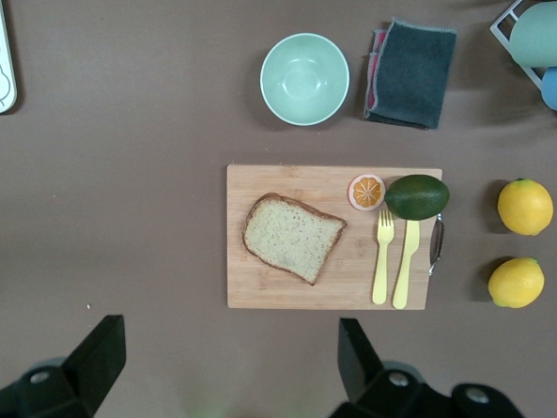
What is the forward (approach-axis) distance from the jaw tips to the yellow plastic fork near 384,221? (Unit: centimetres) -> Looks like 39.5 cm.
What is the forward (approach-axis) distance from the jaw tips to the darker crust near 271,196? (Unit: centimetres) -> Looks like 38.9 cm.
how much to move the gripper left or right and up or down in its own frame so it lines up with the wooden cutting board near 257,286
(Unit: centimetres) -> Aligning the claw with the wooden cutting board near 257,286 in the gripper frame takes 1.3 cm to the right and 14.0 cm down.
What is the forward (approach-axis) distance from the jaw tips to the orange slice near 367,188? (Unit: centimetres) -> Looks like 39.4 cm.
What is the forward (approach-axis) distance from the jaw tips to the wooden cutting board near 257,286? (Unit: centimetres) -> Looks like 41.9 cm.
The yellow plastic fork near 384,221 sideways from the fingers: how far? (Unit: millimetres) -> Roughly 209 mm to the right for the yellow plastic fork near 384,221.
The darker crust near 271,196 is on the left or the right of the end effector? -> The darker crust near 271,196? right.
